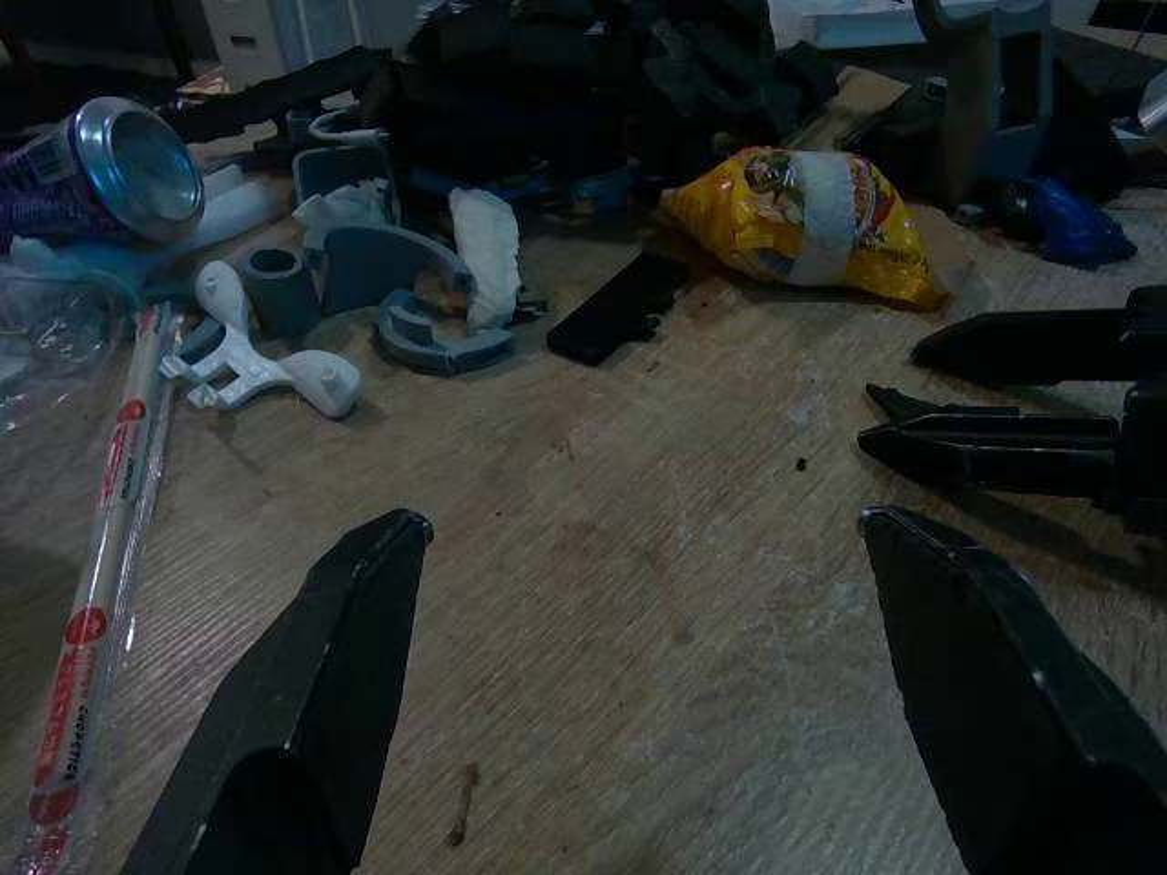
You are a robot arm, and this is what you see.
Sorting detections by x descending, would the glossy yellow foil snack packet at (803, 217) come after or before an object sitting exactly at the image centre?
before

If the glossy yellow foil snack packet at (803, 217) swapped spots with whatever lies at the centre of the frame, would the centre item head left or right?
right

